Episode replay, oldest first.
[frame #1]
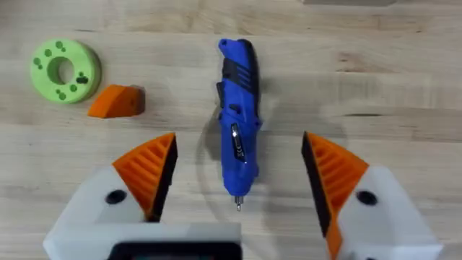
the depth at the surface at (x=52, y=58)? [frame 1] Approximately 35.5 cm
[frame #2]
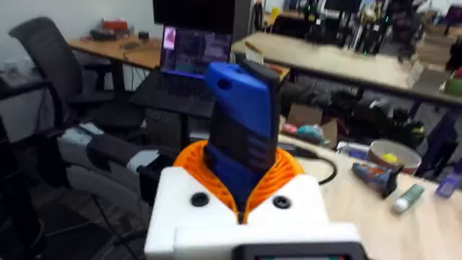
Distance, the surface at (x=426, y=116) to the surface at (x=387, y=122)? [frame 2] Approximately 139.3 cm
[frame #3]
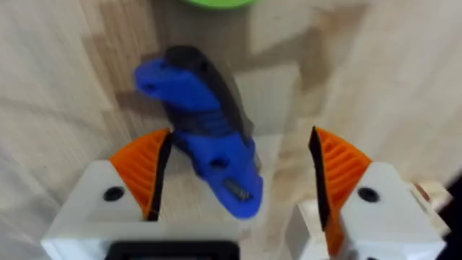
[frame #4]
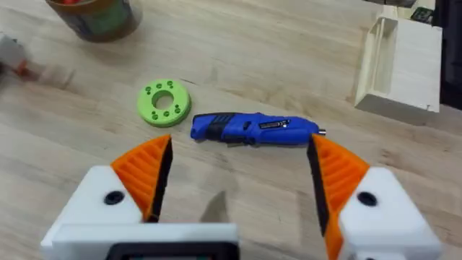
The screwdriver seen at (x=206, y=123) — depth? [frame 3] Approximately 19.5 cm
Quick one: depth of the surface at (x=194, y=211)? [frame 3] Approximately 33.0 cm
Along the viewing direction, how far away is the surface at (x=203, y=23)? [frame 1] Approximately 36.6 cm
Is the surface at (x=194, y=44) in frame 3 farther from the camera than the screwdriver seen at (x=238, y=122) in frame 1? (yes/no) No
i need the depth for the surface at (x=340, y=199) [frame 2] Approximately 66.0 cm
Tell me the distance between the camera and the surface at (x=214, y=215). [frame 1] Approximately 38.5 cm
